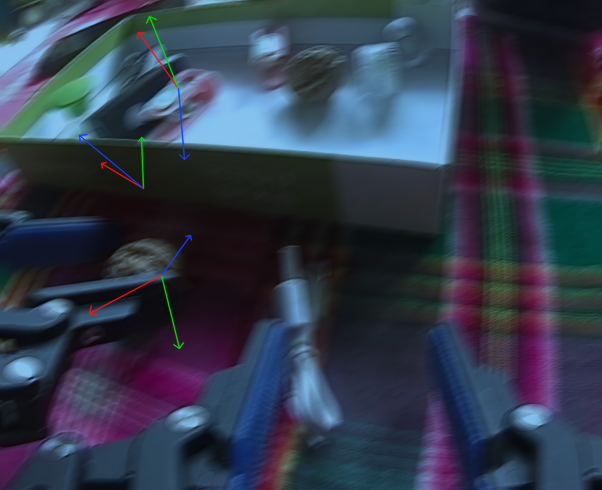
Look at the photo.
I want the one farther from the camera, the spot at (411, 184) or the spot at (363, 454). spot at (411, 184)
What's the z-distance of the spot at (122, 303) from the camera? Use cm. 12.7
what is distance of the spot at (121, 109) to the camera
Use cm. 21.2
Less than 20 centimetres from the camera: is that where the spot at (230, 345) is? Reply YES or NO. YES.
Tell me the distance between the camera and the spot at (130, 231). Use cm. 18.9
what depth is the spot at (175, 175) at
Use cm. 17.5
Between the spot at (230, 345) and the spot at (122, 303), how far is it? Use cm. 4.0
